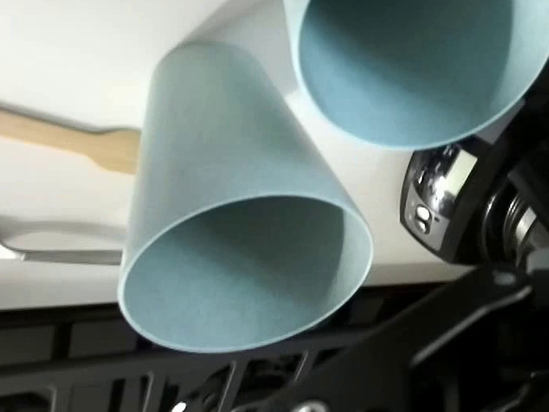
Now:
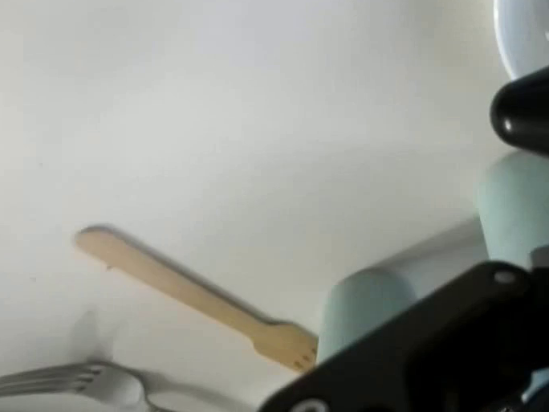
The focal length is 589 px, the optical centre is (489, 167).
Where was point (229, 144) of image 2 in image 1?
out of view
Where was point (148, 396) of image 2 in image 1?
[5, 242]
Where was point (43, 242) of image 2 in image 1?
out of view
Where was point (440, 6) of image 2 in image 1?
out of view
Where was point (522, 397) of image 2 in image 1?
on the gripper
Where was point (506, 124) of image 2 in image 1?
moved
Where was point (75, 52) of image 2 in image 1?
out of view
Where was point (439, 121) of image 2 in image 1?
out of view
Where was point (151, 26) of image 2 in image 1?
out of view
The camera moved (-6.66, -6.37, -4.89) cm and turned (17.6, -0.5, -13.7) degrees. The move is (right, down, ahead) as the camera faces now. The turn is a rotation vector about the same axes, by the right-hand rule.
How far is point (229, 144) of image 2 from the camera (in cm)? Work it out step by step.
Same point in image 1: out of view, so can't triangulate
Depth ≈ 27.9 cm
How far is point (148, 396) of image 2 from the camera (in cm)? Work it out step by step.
Same point in image 1: (5, 242)
Lens distortion: small
Without the rotation = (5, 242) rotated by (-17.6, 0.5, 13.7) degrees = (-41, 308)
Parallax in x = -41 - 148 = -189 px
Pixels from centre = -41 - 489 = -530 px
Depth = (focal length · move right - pixels from centre · move ahead) / parallax = (589 · (-6.66) - (-530) · (-4.89)) / (-189) = (-3922.74 - 2591.7) / (-189) = -6514.44 / (-189) = 34.5 cm
